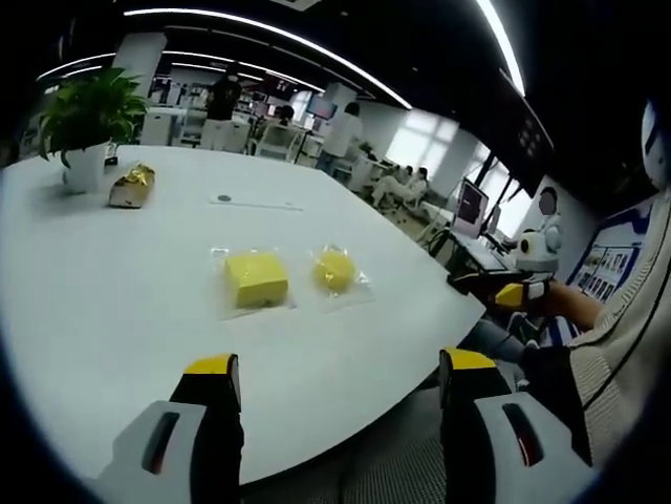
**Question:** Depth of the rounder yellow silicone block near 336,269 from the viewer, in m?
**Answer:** about 0.42 m

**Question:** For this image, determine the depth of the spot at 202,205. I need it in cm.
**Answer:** about 47 cm

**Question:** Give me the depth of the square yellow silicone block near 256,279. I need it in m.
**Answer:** about 0.30 m

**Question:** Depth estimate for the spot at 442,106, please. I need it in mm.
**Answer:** about 3943 mm

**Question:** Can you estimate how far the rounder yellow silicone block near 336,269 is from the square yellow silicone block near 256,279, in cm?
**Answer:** about 16 cm

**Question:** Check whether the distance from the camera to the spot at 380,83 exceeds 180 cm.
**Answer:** yes

